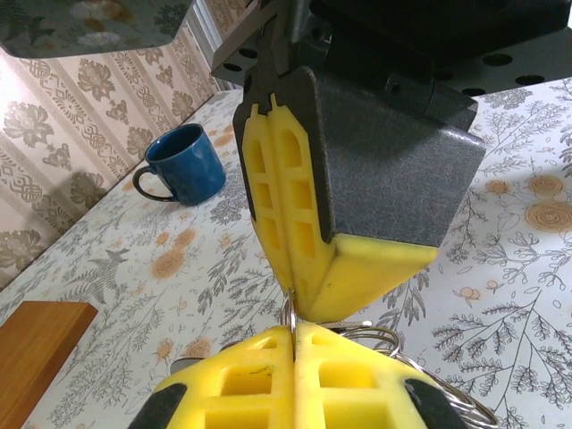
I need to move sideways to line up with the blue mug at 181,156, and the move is 0.14 m left.
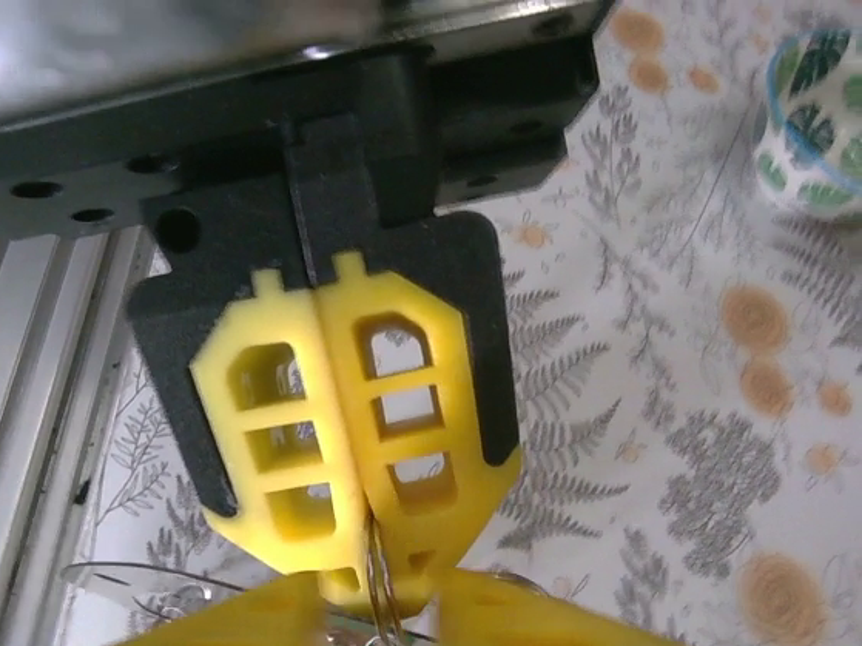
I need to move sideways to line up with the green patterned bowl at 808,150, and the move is 0.22 m right.
